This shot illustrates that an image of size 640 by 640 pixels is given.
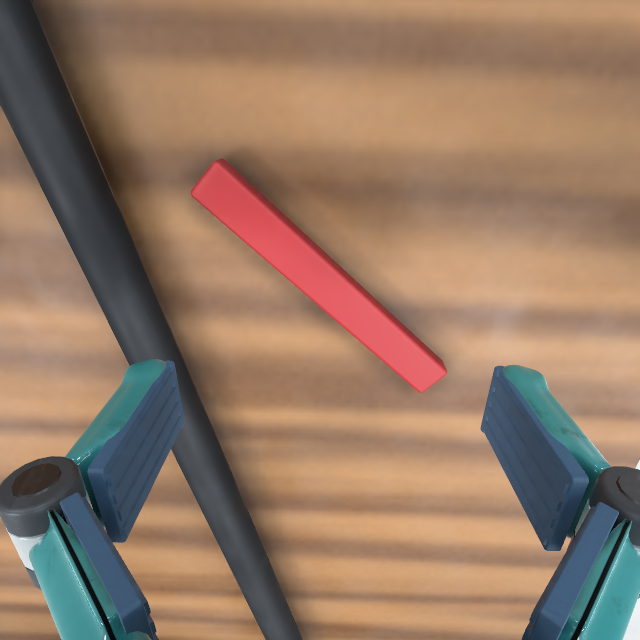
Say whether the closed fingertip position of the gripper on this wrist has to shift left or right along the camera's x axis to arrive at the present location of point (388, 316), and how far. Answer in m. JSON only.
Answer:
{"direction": "right", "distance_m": 0.027}

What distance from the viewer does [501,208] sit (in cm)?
17.8

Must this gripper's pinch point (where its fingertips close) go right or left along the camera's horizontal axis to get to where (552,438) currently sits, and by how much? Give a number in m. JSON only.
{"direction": "right", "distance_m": 0.051}

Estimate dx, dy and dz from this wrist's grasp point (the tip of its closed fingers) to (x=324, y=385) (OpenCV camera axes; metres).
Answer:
(-0.002, 0.011, 0.086)

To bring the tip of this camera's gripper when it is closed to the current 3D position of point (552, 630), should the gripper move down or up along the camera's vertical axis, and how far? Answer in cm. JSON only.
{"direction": "down", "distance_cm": 2.5}

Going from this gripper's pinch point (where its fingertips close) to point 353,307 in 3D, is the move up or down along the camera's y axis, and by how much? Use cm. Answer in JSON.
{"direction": "up", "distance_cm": 2.9}

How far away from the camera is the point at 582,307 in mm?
199

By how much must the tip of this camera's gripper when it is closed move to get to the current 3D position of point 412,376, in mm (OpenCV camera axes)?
(40, 4, 69)

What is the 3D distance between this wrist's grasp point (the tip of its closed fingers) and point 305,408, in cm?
9.7

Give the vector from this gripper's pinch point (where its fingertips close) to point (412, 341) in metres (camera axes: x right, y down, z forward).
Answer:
(0.038, -0.013, 0.060)

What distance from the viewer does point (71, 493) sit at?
8.6 centimetres

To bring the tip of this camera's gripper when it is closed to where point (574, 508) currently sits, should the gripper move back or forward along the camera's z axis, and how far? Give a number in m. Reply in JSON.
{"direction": "back", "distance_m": 0.041}

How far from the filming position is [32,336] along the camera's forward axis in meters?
0.209

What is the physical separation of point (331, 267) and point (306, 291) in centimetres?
1.5

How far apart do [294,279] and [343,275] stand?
21 millimetres

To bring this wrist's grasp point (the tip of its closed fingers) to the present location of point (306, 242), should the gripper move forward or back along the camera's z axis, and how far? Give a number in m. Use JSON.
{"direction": "forward", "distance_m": 0.040}

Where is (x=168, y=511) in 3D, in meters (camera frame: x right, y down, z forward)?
(-0.095, 0.120, 0.266)

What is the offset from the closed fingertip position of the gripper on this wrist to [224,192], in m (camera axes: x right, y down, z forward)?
(-0.041, -0.073, 0.031)

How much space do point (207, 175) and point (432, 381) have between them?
0.446ft

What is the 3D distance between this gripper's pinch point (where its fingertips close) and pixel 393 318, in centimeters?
7.2
